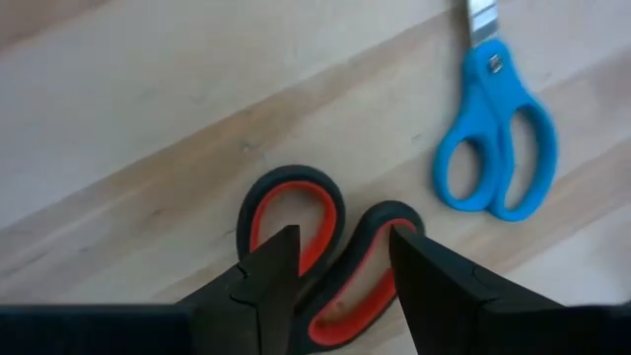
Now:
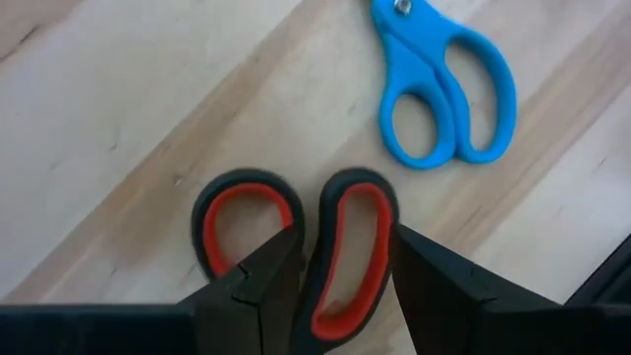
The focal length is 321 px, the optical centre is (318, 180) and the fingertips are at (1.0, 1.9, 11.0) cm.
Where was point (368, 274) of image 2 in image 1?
[377, 290]
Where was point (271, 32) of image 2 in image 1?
[376, 45]
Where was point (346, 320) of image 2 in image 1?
[343, 329]
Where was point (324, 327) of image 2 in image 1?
[321, 333]
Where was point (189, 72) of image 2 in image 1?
[293, 55]
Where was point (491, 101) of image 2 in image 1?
[531, 169]
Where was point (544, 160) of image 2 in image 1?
[556, 234]
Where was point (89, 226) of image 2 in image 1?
[149, 164]
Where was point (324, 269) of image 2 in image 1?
[346, 275]
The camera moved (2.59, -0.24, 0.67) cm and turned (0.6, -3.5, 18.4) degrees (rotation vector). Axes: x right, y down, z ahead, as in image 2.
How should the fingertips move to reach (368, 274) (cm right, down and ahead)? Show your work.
Match in image 1: (377, 290)
Lens distortion: small
Corrected for the turn = (377, 290) rotated by (-0.6, 3.5, -18.4) degrees = (431, 268)
Parallax in x = 431 - 368 = 63 px
Pixels from centre = 431 - 318 = 113 px
Depth = (focal length * move right - pixels from centre * move ahead) / parallax = (321 * 2.59 - 113 * 0.67) / 63 = (831.39 - 75.71) / 63 = 755.68 / 63 = 12.0 cm
Right of the camera = (x - centre x) * depth / focal length = (368 - 318) * 12.0 / 321 = 1.9 cm
Down from the camera = (y - centre y) * depth / focal length = (274 - 180) * 12.0 / 321 = 3.5 cm
From the fingertips = (right, down, depth) - fingertips = (1.9, 3.5, 12.0) - (1.0, 1.9, 11.0) = (0.9, 1.6, 1.0) cm
Would the fingertips close on that exact spot? no
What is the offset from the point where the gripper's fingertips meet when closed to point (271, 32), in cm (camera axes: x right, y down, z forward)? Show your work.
Match in image 1: (376, 45)
Lens distortion: small
Corrected for the turn = (376, 45) rotated by (-0.6, 3.5, -18.4) degrees = (350, 33)
Parallax in x = 350 - 271 = 79 px
Pixels from centre = 350 - 318 = 32 px
Depth = (focal length * move right - pixels from centre * move ahead) / parallax = (321 * 2.59 - 32 * 0.67) / 79 = (831.39 - 21.44) / 79 = 809.95 / 79 = 10.3 cm
Right of the camera = (x - centre x) * depth / focal length = (271 - 318) * 10.3 / 321 = -1.5 cm
Down from the camera = (y - centre y) * depth / focal length = (32 - 180) * 10.3 / 321 = -4.7 cm
From the fingertips = (right, down, depth) - fingertips = (-1.5, -4.7, 10.3) - (1.0, 1.9, 11.0) = (-2.5, -6.6, -0.7) cm
Would the fingertips close on that exact spot? no
